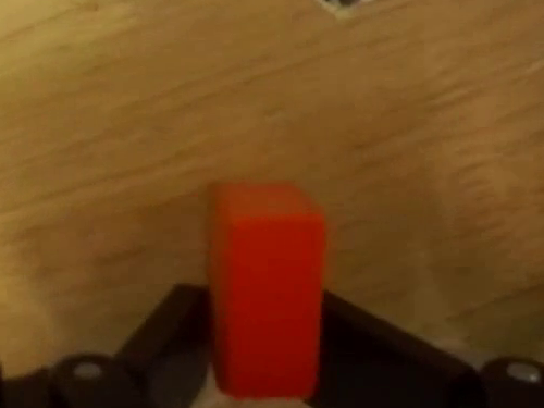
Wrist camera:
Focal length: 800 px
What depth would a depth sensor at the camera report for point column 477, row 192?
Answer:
Its depth is about 16.6 centimetres.
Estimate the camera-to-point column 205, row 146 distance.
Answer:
Estimated at 15.5 centimetres.
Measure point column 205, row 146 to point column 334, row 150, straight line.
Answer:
roughly 2.5 centimetres
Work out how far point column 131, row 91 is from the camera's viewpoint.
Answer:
I'd say 15.0 centimetres.
